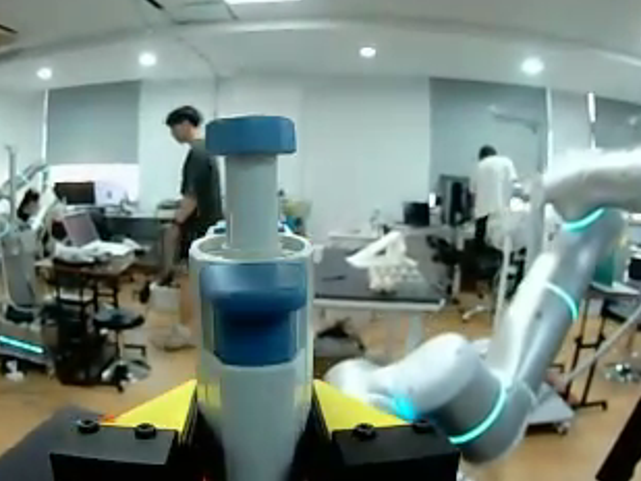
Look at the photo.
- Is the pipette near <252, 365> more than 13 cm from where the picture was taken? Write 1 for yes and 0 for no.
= 0
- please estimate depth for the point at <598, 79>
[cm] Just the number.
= 428.9
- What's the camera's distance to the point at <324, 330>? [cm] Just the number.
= 271.0
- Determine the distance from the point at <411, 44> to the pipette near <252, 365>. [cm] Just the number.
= 436.1
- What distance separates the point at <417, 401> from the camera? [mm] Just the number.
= 460
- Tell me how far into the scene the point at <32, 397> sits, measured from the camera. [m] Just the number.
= 1.946
